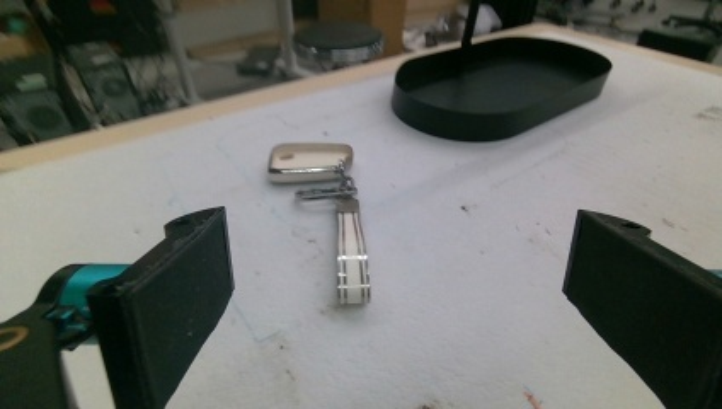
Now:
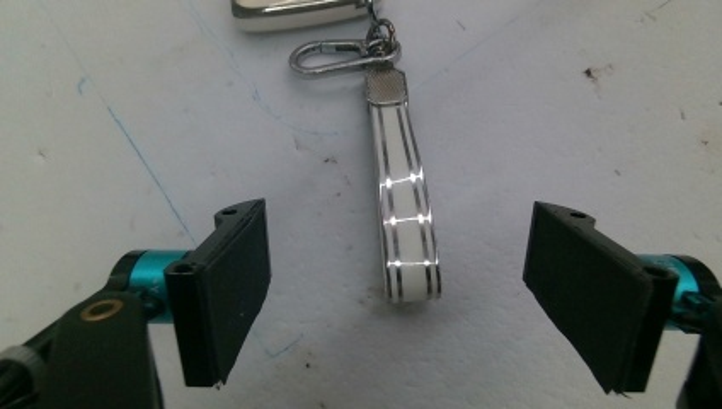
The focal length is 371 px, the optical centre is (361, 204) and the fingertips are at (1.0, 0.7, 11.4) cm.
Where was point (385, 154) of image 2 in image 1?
[343, 234]
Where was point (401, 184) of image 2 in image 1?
[350, 246]
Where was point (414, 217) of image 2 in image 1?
[356, 256]
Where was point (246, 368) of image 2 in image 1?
[238, 348]
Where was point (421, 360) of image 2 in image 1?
[358, 346]
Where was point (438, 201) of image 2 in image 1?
[375, 262]
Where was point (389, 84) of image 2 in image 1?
[349, 203]
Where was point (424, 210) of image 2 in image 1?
[363, 254]
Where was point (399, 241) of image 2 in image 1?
[346, 267]
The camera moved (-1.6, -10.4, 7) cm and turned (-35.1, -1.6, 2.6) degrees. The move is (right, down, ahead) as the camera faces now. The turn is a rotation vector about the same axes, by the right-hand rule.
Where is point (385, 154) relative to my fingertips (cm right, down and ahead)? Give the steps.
In image 1: (343, 234)
Lens distortion: small
Without the rotation = (343, 234) rotated by (35.1, 1.6, -2.6) degrees = (347, -13)
Disparity in y = -13 - 154 = -167 px
Pixels from centre = -13 - 204 = -217 px
Depth = (focal length × move down - pixels from centre × move ahead) / disparity = (371 × (-10.4) - (-217) × 7) / (-167) = (-3858.4 - (-1519)) / (-167) = -2339.4 / (-167) = 14.0 cm
Right of the camera = (x - centre x) × depth / focal length = (385 - 361) × 14.0 / 371 = 0.9 cm
Down from the camera = (y - centre y) × depth / focal length = (154 - 204) × 14.0 / 371 = -1.9 cm
Offset = (right, down, depth) - fingertips = (0.9, -1.9, 14.0) - (1.0, 0.7, 11.4) = (-0.1, -2.6, 2.6) cm
If I closed now, would that point be between the fingertips? no
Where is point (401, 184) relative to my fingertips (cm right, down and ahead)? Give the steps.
In image 1: (350, 246)
Lens distortion: small
Without the rotation = (350, 246) rotated by (35.1, 1.6, -2.6) degrees = (356, 2)
Disparity in y = 2 - 184 = -182 px
Pixels from centre = 2 - 204 = -202 px
Depth = (focal length × move down - pixels from centre × move ahead) / disparity = (371 × (-10.4) - (-202) × 7) / (-182) = (-3858.4 - (-1414)) / (-182) = -2444.4 / (-182) = 13.4 cm
Right of the camera = (x - centre x) × depth / focal length = (401 - 361) × 13.4 / 371 = 1.4 cm
Down from the camera = (y - centre y) × depth / focal length = (184 - 204) × 13.4 / 371 = -0.7 cm
Offset = (right, down, depth) - fingertips = (1.4, -0.7, 13.4) - (1.0, 0.7, 11.4) = (0.4, -1.4, 2.0) cm
If I closed now, would that point be between the fingertips? no
